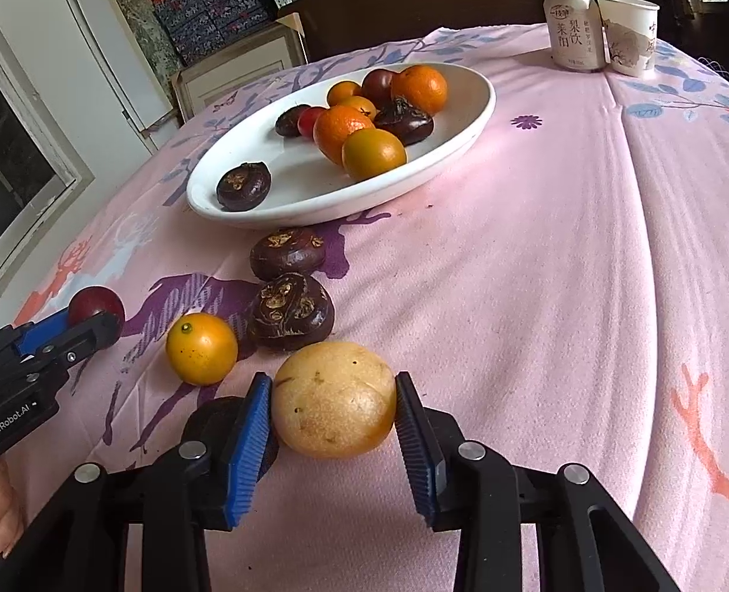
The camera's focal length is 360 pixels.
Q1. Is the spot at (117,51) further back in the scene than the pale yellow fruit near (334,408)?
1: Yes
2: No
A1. 1

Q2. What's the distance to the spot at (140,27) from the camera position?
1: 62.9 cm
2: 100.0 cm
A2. 2

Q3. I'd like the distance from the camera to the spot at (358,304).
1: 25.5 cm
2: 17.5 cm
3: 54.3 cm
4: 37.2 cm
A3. 2

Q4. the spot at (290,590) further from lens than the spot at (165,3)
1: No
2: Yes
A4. 1

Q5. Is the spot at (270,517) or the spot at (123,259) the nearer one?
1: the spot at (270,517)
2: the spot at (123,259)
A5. 1

